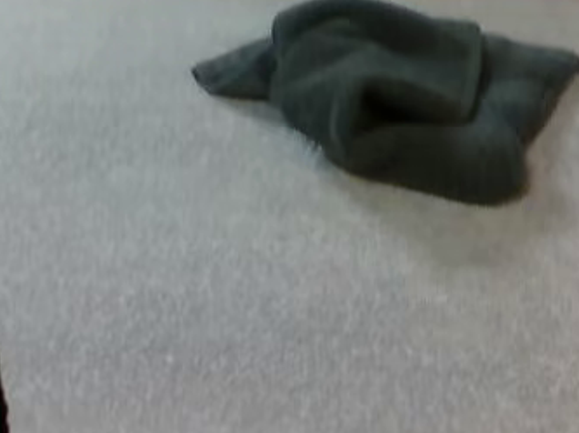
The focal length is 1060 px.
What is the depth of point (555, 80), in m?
0.676
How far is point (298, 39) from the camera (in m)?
0.665
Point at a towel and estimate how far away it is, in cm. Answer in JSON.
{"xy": [416, 101], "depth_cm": 60.4}
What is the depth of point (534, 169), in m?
0.623
